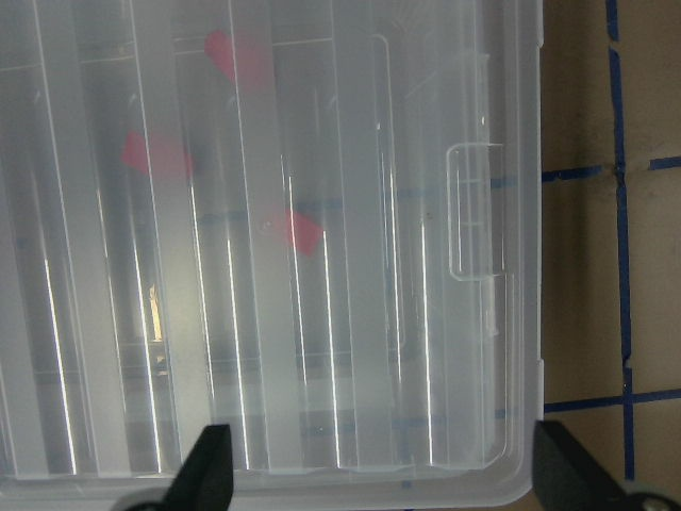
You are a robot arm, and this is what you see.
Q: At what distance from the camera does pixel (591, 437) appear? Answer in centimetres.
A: 51.9 centimetres
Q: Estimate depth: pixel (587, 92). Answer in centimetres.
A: 47.2 centimetres
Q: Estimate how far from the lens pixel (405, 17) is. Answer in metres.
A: 0.305 metres
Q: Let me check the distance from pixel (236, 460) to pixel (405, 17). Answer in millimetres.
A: 319 millimetres
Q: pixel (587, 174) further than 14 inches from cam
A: Yes
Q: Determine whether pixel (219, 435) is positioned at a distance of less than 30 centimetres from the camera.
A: Yes
